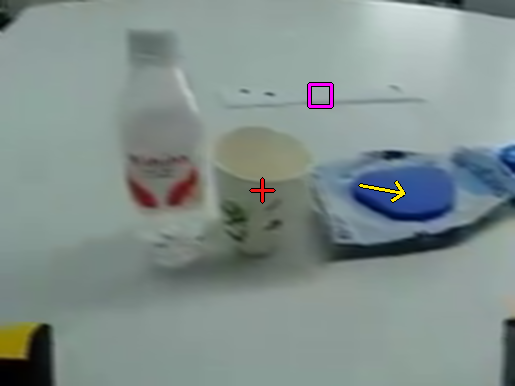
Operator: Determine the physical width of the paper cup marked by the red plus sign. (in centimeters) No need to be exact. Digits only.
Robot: 6
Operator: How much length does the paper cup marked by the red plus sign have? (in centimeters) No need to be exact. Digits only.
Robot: 10
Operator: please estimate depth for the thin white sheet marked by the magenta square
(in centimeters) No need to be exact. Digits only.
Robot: 55
